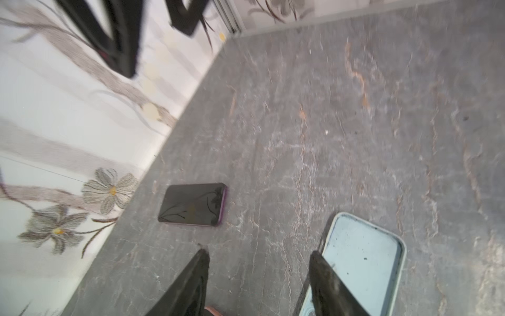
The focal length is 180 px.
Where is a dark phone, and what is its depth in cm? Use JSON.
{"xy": [192, 205], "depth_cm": 32.5}
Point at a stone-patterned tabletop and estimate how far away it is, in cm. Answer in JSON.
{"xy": [355, 123], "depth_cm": 27.4}
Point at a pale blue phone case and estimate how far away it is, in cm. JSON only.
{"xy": [363, 262], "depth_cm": 20.0}
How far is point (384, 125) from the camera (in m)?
0.255
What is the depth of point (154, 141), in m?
0.490
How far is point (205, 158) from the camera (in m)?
0.378
